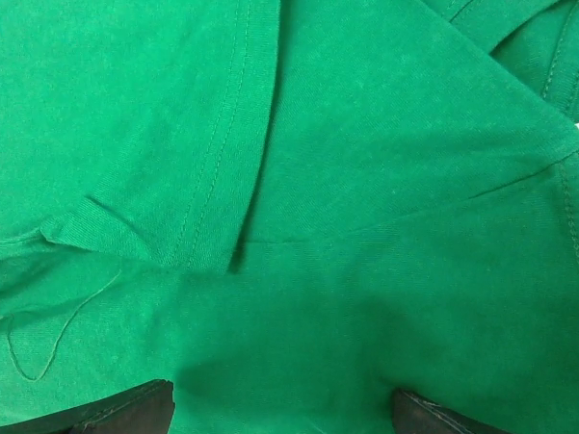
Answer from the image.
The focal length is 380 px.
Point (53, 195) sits 0.17 m from the camera.
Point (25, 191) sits 0.17 m from the camera.
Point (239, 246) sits 0.15 m from the camera.
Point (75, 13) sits 0.17 m from the camera.
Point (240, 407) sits 0.15 m from the camera.
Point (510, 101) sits 0.13 m from the camera.
